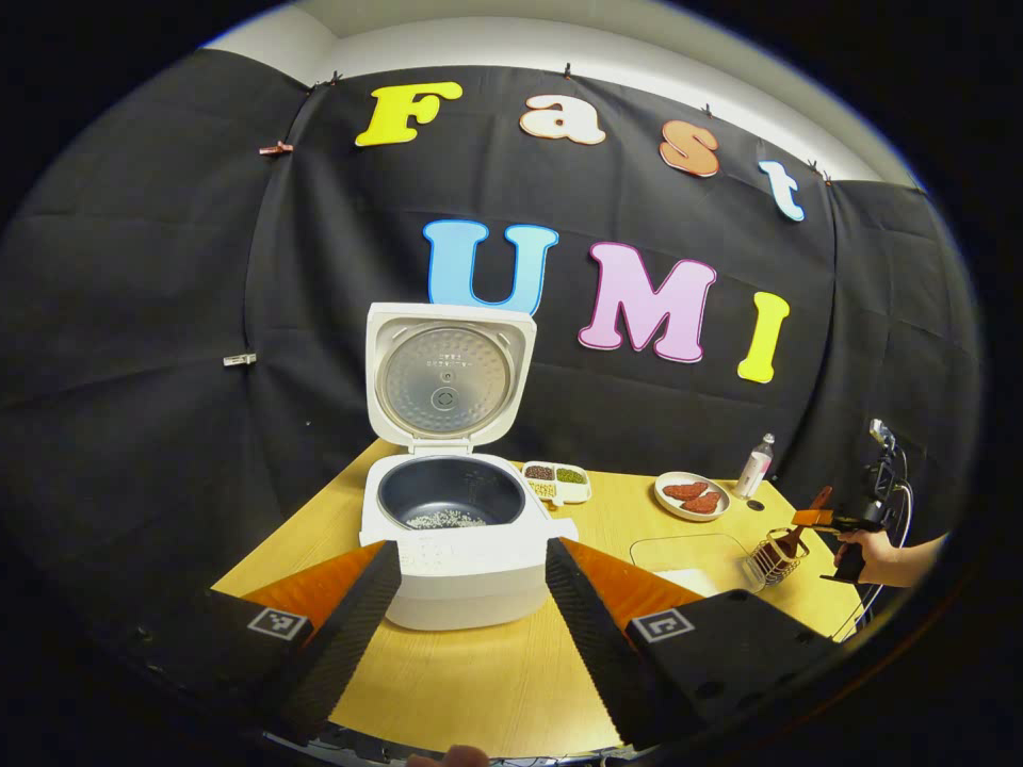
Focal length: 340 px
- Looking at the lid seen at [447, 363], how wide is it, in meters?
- roughly 0.229 meters
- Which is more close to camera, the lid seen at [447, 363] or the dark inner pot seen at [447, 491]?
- That would be the lid.
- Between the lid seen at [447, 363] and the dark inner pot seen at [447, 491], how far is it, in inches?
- That's roughly 9.8 inches.
